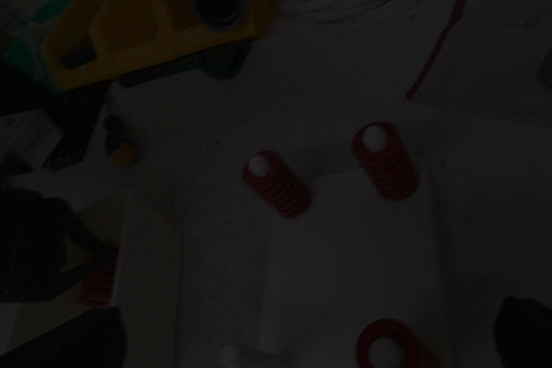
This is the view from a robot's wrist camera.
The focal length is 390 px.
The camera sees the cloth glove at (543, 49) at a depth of 0.276 meters.
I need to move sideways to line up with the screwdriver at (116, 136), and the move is 0.221 meters left.
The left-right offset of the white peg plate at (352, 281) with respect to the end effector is 0.031 meters right.
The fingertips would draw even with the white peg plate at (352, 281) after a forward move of 0.129 meters.
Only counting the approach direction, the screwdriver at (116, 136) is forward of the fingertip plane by 0.358 meters.
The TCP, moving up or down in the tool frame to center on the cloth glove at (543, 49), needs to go 0.037 meters up.
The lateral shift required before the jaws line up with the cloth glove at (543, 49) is 0.169 meters right.
